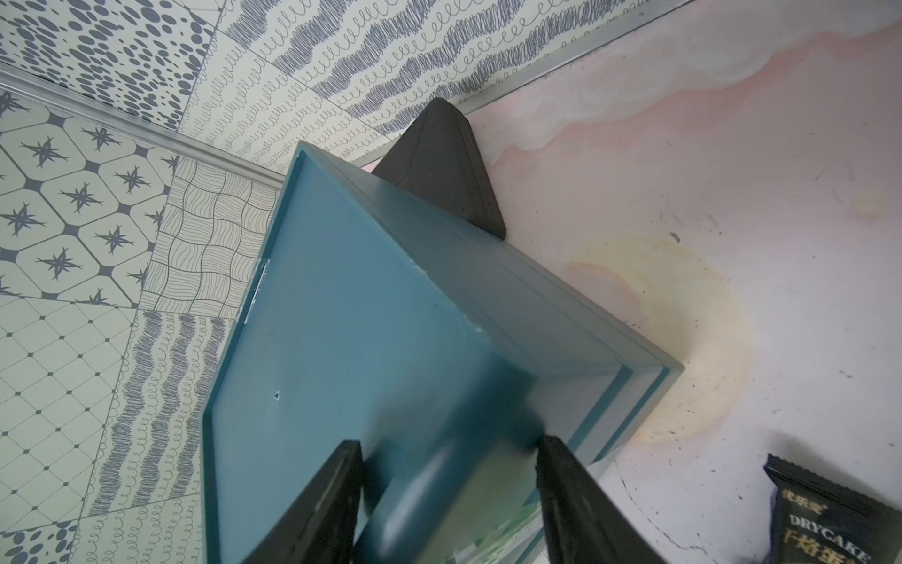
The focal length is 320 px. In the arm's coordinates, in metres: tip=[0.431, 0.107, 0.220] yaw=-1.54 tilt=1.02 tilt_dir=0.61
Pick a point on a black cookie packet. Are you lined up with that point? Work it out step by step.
Black cookie packet: at (819, 531)
Where the gripper would land if lowered straight down: (448, 457)
Gap right in the image ≈ 0.085 m
Gap up in the image ≈ -0.045 m
Image right, in the arm's axes = (cos(yaw), sin(yaw)) = (cos(-1.54), sin(-1.54)) = (0.031, -1.000)
Image up, in the arm's axes = (-sin(yaw), cos(yaw)) = (1.000, 0.031)
Move = gap right × image right + gap up × image up = 0.085 × (0.031, -1.000) + (-0.045) × (1.000, 0.031) = (-0.042, -0.086) m
Goal = tip + move = (0.431, 0.107) + (-0.042, -0.086) = (0.389, 0.021) m
Distance to move = √((-0.042)² + (-0.086)²) = 0.096 m
Lined up (within 0.02 m)? 0.096 ≥ 0.02, so no
